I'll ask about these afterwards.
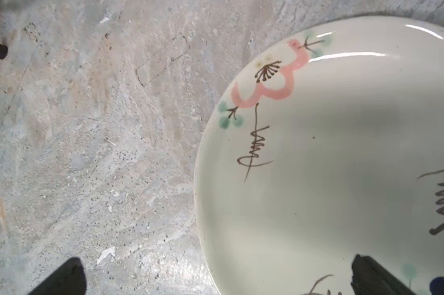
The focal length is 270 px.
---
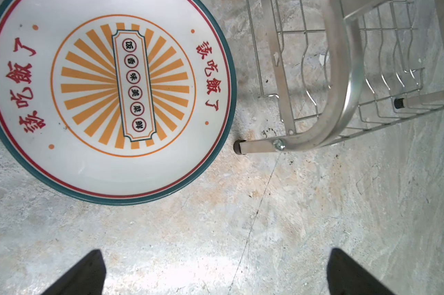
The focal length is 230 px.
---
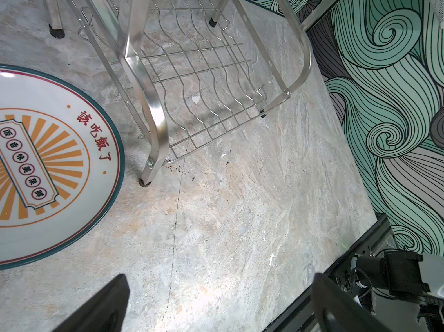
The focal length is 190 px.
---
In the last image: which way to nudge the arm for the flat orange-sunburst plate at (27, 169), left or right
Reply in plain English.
Going by the photo, left.
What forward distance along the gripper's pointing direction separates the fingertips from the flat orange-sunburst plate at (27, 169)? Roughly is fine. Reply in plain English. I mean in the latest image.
About 0.13 meters, forward only.
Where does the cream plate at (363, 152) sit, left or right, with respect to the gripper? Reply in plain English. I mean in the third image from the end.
Right, I think.
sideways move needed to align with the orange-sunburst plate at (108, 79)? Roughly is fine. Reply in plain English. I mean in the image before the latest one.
0.09 meters to the left, approximately.
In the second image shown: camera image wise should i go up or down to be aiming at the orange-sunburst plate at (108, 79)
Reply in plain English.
It has to go up to point at the orange-sunburst plate at (108, 79).
